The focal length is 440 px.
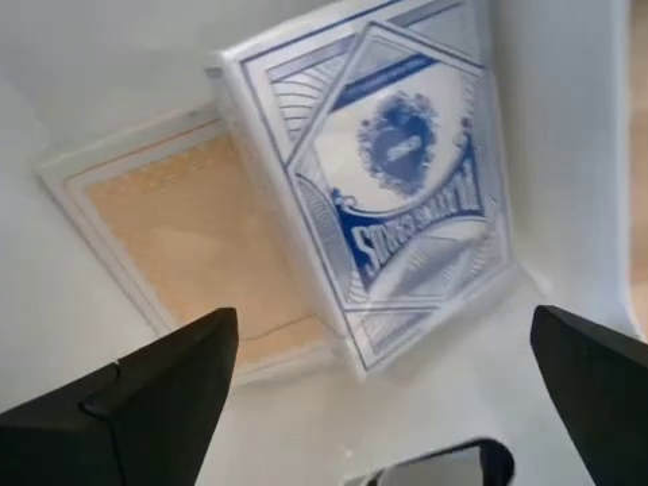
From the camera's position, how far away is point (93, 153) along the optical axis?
0.134 meters

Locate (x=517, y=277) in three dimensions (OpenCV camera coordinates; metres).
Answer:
(0.078, 0.014, 0.172)

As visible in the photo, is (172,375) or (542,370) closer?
(172,375)

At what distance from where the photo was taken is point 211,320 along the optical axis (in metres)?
0.098

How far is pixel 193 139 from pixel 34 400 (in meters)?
0.088

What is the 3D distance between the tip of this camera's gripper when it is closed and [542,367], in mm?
37

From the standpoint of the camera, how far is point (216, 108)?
12.9 centimetres

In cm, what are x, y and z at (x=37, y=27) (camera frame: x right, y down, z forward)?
(-7.4, -5.6, 11.7)

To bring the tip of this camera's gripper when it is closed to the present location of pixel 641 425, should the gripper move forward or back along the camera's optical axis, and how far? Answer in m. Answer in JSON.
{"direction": "back", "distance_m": 0.040}

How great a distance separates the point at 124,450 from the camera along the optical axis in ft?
0.210

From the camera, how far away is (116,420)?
6.2cm

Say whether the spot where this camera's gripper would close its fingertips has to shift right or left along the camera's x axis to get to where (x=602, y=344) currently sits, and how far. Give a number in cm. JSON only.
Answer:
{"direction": "right", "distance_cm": 3.6}

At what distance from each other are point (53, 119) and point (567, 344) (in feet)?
0.482

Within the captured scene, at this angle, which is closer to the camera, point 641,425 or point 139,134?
point 641,425

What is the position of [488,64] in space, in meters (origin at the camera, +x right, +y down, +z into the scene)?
(0.049, -0.054, 0.128)

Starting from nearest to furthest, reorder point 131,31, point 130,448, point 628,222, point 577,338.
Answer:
point 130,448 → point 577,338 → point 131,31 → point 628,222

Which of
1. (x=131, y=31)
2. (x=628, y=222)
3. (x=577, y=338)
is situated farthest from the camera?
(x=628, y=222)

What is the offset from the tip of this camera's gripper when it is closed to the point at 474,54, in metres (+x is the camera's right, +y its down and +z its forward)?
(0.028, -0.075, 0.016)

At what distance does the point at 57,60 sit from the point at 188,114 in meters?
0.036

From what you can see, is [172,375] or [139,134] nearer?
[172,375]

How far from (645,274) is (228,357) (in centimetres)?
17.7

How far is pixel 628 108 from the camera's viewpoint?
139 mm

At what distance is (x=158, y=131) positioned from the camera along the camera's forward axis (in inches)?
5.21

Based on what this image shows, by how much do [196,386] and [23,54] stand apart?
0.102 m

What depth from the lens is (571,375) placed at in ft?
0.286

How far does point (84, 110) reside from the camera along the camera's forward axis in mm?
129
